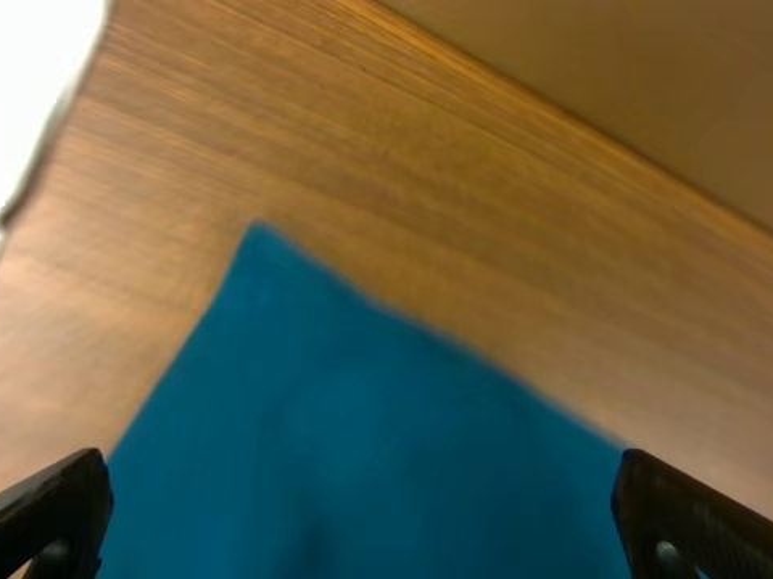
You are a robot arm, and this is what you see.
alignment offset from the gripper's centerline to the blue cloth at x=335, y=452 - 1.2 cm left / 8.7 cm down
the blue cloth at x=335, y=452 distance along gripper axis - 9.7 cm
